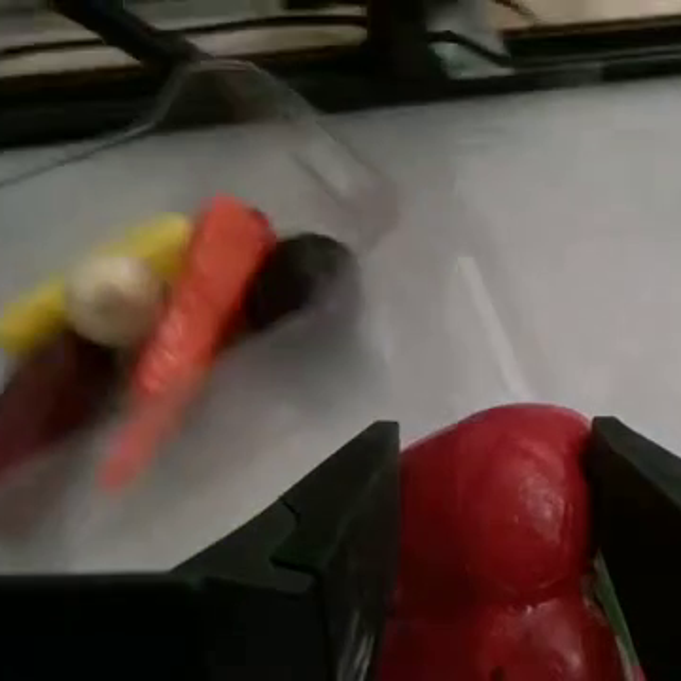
(1) How much jaw opening does the red fruit @ (x=496, y=528) require in centimeters?
Solution: 2.8 centimetres
(2) what is distance of the red fruit @ (x=496, y=528) to the camera
1. 8.7 centimetres 2. 5.3 centimetres 3. 14.3 centimetres
Solution: 1. 8.7 centimetres
